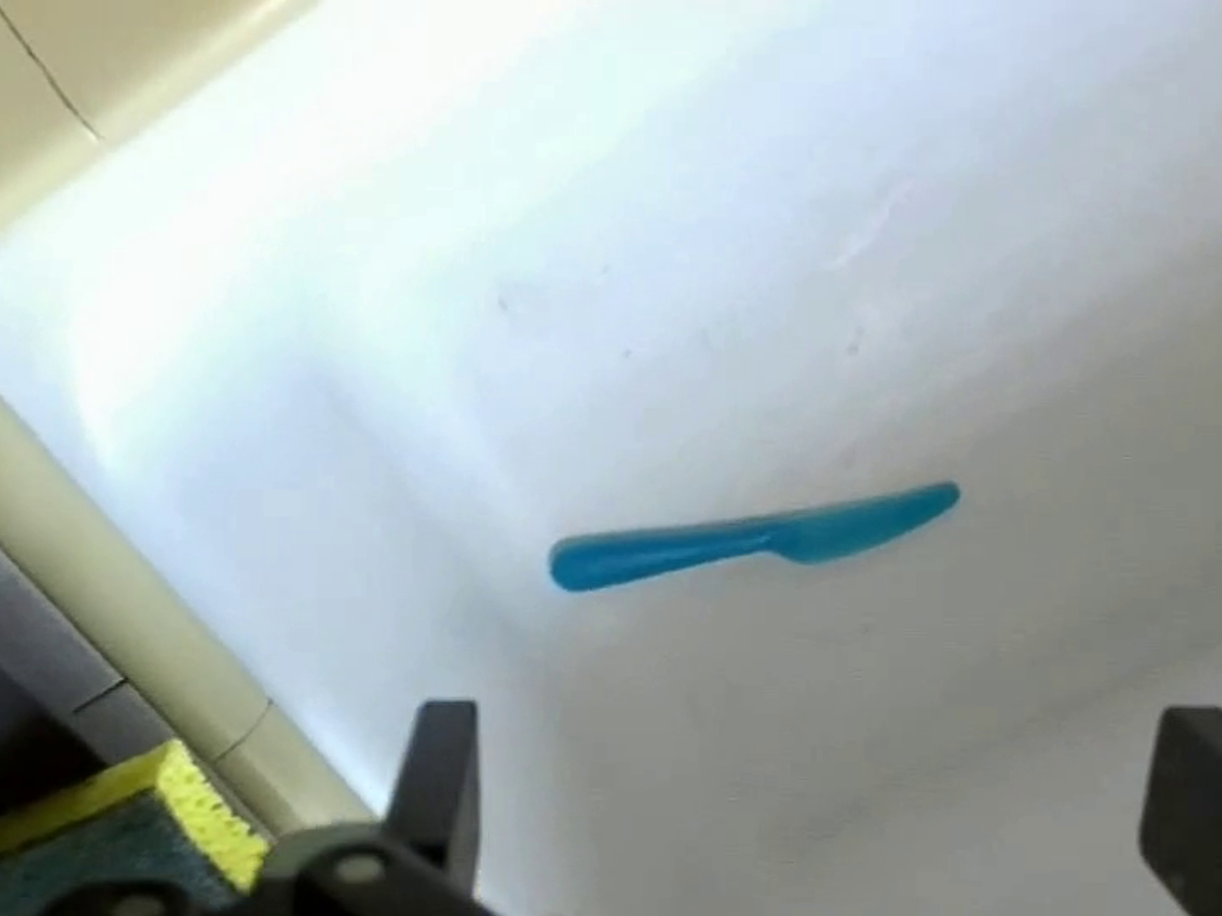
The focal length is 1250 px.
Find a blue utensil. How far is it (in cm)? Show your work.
Pixel: (830, 532)
Edges: (551, 571), (941, 514)
Apparent span = √((941 − 551)² + (571 − 514)²) = 394 px
True span ≈ 16.5 cm
Distance = focal length × true span / apparent span = 1250 × 16.5 / 394 = 52.3 cm
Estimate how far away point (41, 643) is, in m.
0.337
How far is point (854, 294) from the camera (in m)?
0.476
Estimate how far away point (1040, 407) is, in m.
0.500
